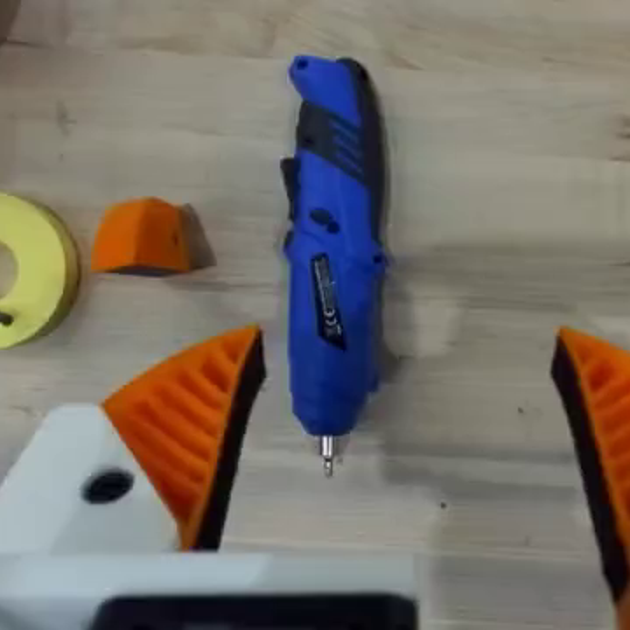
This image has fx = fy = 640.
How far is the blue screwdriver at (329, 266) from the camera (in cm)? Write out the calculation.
Actual span ≈ 5.2 cm
Edge pixels: (289, 266), (385, 266)
Apparent span = 385 − 289 = 96 px
Depth = focal length × actual span ÷ apparent span = 640 × 5.2 ÷ 96 = 34.7 cm
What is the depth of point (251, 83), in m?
0.374
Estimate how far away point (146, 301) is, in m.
0.375
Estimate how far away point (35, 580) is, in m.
0.095
